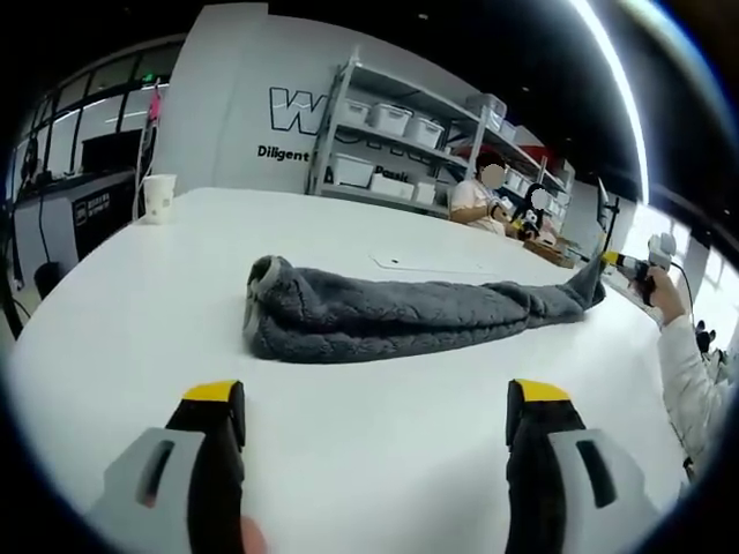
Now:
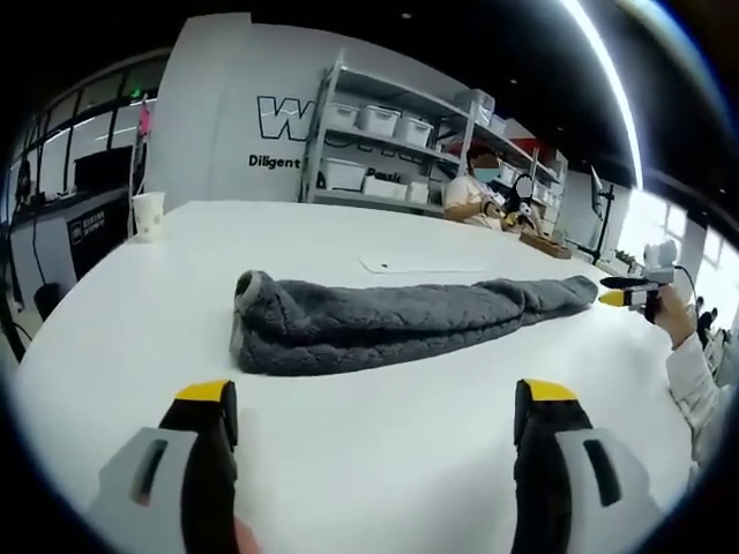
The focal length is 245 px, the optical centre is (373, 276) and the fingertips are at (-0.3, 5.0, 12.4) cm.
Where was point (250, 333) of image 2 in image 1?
[266, 318]
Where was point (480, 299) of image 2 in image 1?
[488, 299]
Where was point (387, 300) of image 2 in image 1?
[401, 294]
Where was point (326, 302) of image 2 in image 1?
[342, 292]
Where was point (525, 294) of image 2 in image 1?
[531, 298]
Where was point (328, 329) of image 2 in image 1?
[345, 318]
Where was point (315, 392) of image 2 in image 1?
[327, 381]
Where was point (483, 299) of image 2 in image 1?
[490, 300]
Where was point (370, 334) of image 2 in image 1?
[384, 325]
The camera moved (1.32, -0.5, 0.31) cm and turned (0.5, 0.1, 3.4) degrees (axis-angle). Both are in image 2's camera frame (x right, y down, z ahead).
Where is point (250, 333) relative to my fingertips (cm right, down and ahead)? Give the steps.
Match in image 1: (266, 318)
Lens distortion: too large to triangulate
Estimated depth ≈ 15.1 cm
Right of the camera ≈ -8.5 cm
Down from the camera ≈ 4.0 cm
Offset = (right, down, depth) - fingertips = (-8.5, 4.0, 15.1) - (-0.3, 5.0, 12.4) = (-8.2, -1.0, 2.7) cm
Would the fingertips close on that exact spot? no
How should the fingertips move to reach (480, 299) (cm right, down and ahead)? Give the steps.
Match in image 1: (488, 299)
Lens distortion: small
Without the rotation = (488, 299) rotated by (-0.5, -0.1, -3.4) degrees = (489, 294)
Parallax in x = 489 - 480 = 9 px, too small to triangulate
Estimated depth ≈ 26.1 cm
Right of the camera ≈ 12.4 cm
Down from the camera ≈ 2.7 cm
Offset = (right, down, depth) - fingertips = (12.4, 2.7, 26.1) - (-0.3, 5.0, 12.4) = (12.7, -2.3, 13.7) cm
Would the fingertips close on that exact spot? no
